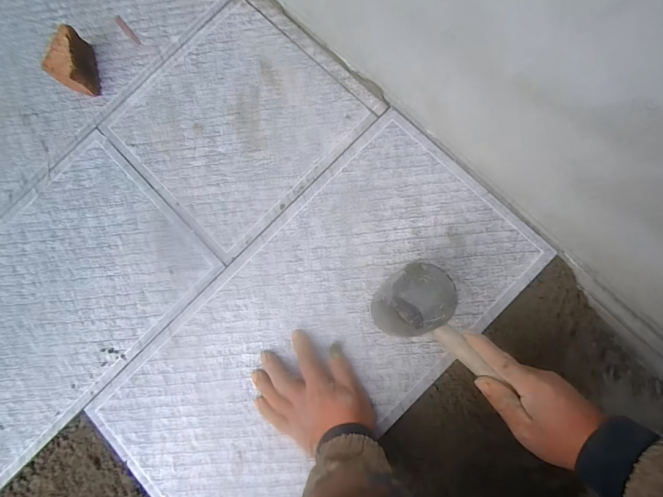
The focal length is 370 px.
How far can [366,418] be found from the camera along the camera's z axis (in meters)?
0.44

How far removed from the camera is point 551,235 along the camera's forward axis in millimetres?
469

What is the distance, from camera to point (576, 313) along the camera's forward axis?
50.3 centimetres

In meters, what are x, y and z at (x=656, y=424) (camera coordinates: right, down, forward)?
(0.477, 0.258, 0.537)

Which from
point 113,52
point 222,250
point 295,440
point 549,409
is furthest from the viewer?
point 113,52

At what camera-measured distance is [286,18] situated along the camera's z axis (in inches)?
21.88

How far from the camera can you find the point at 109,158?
0.55 m

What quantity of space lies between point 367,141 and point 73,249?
45.7 centimetres

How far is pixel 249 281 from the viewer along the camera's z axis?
508mm

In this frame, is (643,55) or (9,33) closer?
(643,55)

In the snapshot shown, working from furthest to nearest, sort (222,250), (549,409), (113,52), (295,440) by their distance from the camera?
(113,52)
(222,250)
(295,440)
(549,409)

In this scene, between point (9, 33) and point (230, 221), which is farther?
point (9, 33)

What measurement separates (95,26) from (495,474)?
916mm

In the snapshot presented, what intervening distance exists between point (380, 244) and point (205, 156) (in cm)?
28.8

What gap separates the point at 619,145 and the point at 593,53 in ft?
0.27

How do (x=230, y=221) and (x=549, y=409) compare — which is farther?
(x=230, y=221)

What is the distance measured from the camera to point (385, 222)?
1.654 ft

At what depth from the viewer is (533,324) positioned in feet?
1.57

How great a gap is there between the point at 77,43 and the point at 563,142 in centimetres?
66.1

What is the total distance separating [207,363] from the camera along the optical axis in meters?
0.50

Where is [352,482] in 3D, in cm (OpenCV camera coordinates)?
(2.0, 21.9, 34.4)

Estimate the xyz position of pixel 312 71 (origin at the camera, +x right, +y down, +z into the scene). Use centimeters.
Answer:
(-2.8, -26.1, 54.1)

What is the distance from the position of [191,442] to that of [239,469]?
73mm
